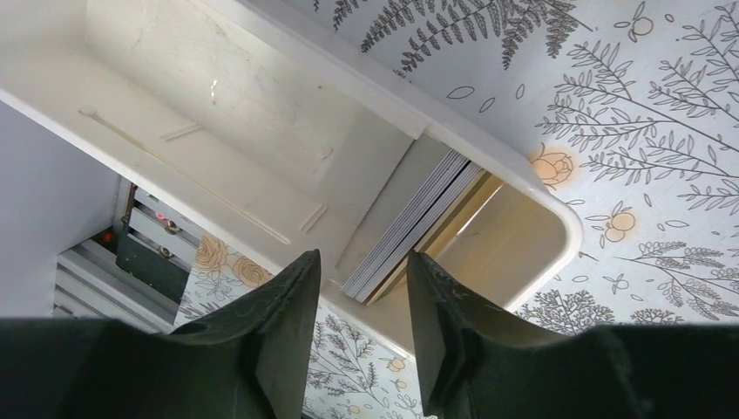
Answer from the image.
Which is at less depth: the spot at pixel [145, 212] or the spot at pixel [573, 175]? Going with the spot at pixel [573, 175].
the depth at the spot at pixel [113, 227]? The depth is 0.347 metres.
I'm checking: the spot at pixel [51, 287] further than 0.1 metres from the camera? Yes.
